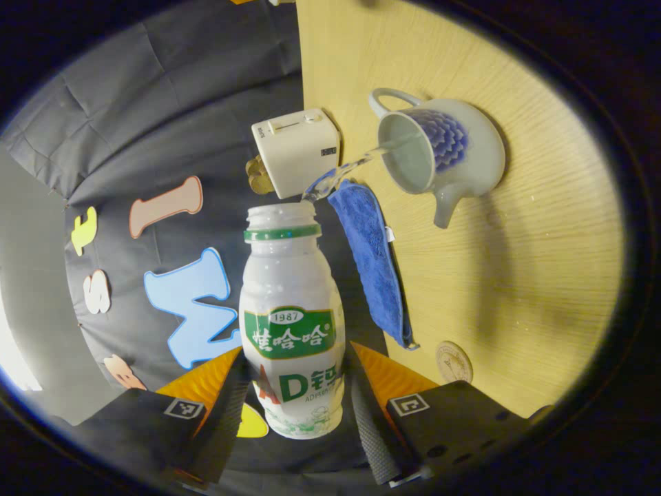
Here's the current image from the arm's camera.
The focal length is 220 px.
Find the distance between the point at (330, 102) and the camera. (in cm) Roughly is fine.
Approx. 36cm.
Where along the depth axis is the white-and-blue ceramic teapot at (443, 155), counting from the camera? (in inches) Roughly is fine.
Approx. 4in.
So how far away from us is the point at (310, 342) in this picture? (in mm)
Approx. 100mm.
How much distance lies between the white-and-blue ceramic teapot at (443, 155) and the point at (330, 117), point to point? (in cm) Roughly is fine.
Approx. 41cm.
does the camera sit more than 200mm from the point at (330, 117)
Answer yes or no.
Yes.
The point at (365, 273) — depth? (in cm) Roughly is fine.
Approx. 51cm.
